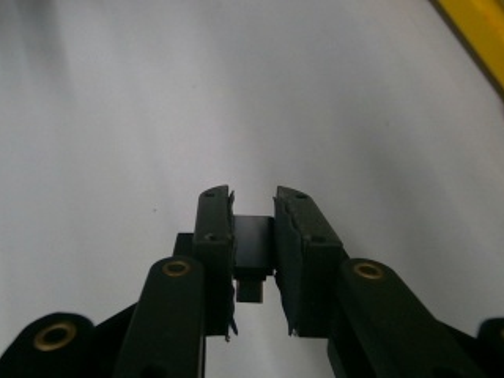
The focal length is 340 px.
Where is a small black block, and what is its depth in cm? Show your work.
Position in the image: (252, 240)
Endpoints: (253, 216), (253, 301)
Span in the image = 301 − 216 = 85 px
Real span ≈ 2.2 cm
Distance = focal length × real span / span in the image = 340 × 2.2 / 85 = 8.8 cm
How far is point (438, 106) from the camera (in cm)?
17.8
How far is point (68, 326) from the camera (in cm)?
5.8
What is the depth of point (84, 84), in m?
0.201
